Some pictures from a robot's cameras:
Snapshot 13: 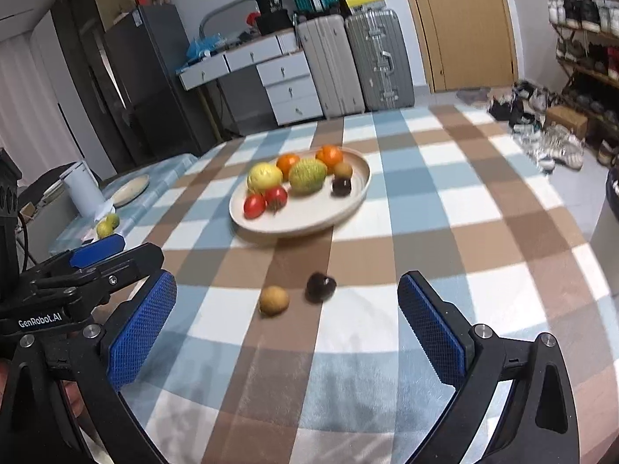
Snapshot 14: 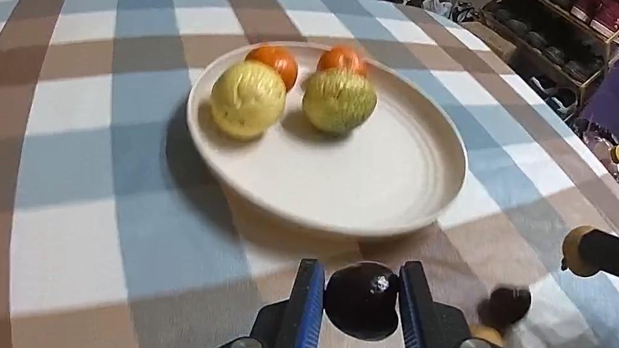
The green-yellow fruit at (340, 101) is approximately 2 inches in width.
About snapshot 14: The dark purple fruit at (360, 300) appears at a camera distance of 5 inches.
